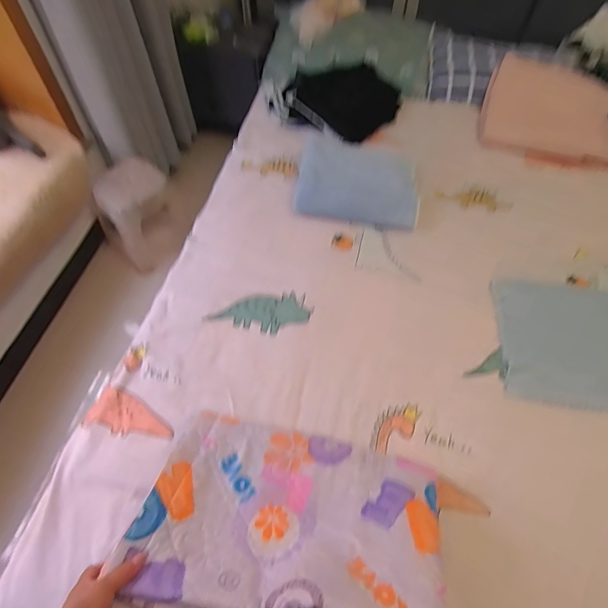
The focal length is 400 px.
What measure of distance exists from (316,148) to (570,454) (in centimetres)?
106.1

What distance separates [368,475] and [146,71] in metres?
1.903

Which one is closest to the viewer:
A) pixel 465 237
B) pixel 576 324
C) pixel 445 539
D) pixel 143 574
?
pixel 143 574

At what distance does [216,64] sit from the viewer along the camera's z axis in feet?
6.572

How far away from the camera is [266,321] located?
3.329 feet

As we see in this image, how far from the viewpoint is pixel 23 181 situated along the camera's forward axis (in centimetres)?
148.7

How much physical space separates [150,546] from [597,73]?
88.58 inches

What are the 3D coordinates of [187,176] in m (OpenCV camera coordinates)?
(-0.624, -0.685, 2.163)

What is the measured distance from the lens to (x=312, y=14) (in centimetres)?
173.0

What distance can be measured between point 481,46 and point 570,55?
380 mm

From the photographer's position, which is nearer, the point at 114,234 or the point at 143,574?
the point at 143,574

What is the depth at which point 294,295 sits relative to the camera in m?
1.060

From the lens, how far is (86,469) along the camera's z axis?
0.813 m

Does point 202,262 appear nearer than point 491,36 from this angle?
Yes

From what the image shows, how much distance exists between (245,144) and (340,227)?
21.12 inches

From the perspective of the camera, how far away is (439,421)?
880 mm

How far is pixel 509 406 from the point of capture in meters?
0.909

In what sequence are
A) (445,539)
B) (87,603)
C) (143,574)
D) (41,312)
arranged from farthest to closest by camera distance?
(41,312)
(445,539)
(143,574)
(87,603)

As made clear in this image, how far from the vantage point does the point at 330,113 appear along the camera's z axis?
148.6 cm

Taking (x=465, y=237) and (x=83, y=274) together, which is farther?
(x=83, y=274)

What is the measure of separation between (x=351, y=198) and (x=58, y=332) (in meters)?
1.327

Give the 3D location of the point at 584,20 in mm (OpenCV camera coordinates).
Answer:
(1237, -1248, 1774)

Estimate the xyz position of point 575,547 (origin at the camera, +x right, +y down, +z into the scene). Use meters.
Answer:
(0.497, 0.446, 0.737)
